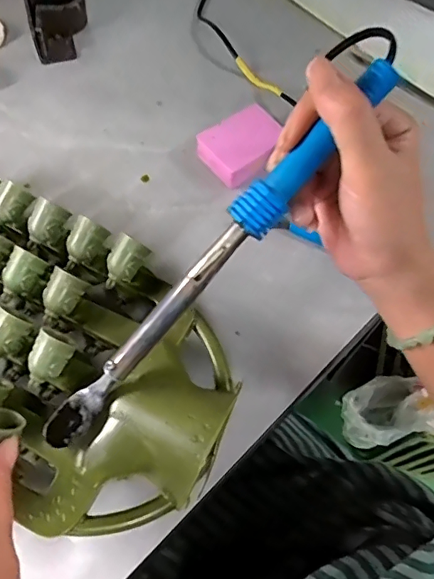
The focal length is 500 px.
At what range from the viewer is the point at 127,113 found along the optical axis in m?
0.512

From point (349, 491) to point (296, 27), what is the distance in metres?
0.526

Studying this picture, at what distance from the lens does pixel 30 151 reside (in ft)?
1.592

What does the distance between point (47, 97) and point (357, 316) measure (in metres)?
0.379

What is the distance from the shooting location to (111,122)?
50.6cm

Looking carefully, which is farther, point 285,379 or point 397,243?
point 285,379

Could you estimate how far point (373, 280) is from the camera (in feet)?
0.991

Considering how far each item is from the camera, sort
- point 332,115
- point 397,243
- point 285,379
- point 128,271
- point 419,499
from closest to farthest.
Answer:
point 332,115
point 397,243
point 128,271
point 285,379
point 419,499

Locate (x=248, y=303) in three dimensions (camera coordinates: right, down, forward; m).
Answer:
(0.026, 0.012, 0.415)

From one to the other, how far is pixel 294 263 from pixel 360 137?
175mm

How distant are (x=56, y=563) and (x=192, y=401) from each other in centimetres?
14.6

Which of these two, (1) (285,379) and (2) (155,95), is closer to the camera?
(1) (285,379)

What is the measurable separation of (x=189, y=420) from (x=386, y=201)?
167 millimetres

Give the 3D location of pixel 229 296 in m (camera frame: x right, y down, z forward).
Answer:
(0.011, 0.006, 0.416)

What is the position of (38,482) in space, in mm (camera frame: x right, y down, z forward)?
(-121, 131, 336)

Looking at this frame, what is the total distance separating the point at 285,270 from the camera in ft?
1.377

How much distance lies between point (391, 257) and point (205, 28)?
403 millimetres

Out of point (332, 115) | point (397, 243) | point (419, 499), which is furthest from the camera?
point (419, 499)

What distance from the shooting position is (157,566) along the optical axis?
0.439m

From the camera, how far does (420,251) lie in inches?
11.40

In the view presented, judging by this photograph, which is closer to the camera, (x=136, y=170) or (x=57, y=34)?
(x=136, y=170)

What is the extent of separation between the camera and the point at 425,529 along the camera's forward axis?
0.424m

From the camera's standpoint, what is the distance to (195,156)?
18.98 inches
